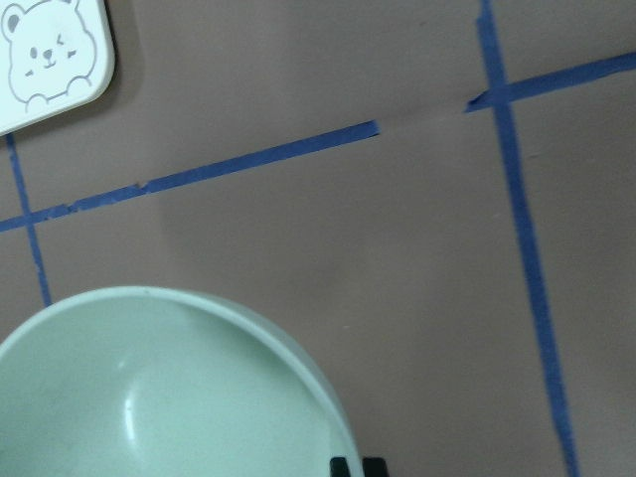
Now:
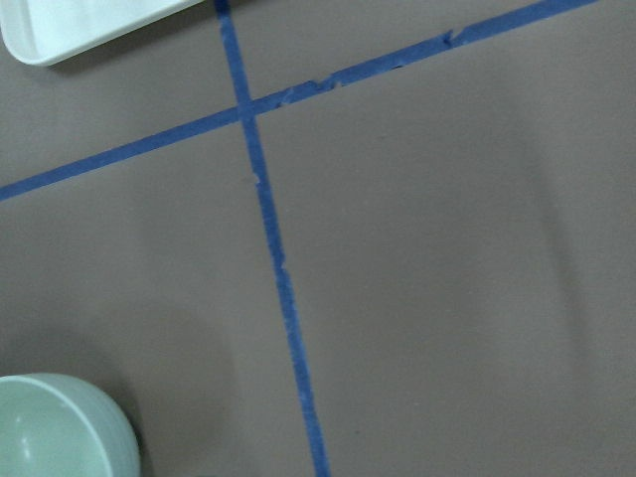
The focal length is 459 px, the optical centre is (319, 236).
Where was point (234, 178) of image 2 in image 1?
[24, 266]
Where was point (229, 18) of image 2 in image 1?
[14, 150]
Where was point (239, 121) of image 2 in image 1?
[24, 227]
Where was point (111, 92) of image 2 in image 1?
out of view
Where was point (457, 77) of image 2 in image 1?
[146, 215]
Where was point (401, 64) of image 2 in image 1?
[114, 200]
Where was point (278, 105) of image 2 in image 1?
[46, 219]
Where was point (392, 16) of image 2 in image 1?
[107, 164]
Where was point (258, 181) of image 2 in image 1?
[39, 270]
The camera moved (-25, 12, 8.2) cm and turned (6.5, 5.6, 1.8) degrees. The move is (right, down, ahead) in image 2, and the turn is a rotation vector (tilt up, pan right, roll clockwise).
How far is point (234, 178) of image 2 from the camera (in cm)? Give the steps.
Match in image 1: (24, 266)
Lens distortion: small
With the camera's turn undone = (24, 266) rotated by (-6.5, -5.6, -1.8) degrees = (-47, 334)
Disparity in x = -47 − 234 = -281 px
Pixels from centre = -47 − 319 = -366 px
Depth = (focal length × move right − pixels from centre × move ahead) ÷ disparity = (459 × (-25) − (-366) × 8.2) ÷ (-281) = (-11475 − (-3001.2)) ÷ (-281) = -8473.8 ÷ (-281) = 30.2 cm
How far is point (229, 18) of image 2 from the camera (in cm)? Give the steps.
Match in image 1: (14, 150)
Lens distortion: small
With the camera's turn undone = (14, 150) rotated by (-6.5, -5.6, -1.8) degrees = (-52, 210)
Disparity in x = -52 − 229 = -281 px
Pixels from centre = -52 − 319 = -371 px
Depth = (focal length × move right − pixels from centre × move ahead) ÷ disparity = (459 × (-25) − (-371) × 8.2) ÷ (-281) = (-11475 − (-3042.2)) ÷ (-281) = -8432.8 ÷ (-281) = 30.0 cm
